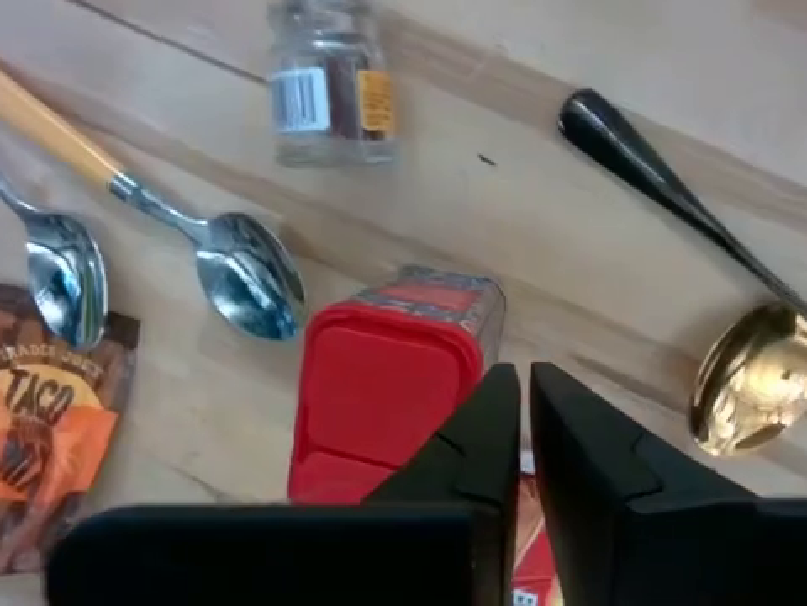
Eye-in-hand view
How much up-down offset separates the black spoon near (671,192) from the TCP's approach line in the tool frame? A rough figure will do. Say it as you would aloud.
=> up: two centimetres
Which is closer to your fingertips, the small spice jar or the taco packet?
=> the small spice jar
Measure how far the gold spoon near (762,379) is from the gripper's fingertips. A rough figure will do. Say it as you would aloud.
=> twelve centimetres
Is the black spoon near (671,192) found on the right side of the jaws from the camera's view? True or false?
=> true
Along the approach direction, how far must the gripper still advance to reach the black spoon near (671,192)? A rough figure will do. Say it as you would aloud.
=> ten centimetres
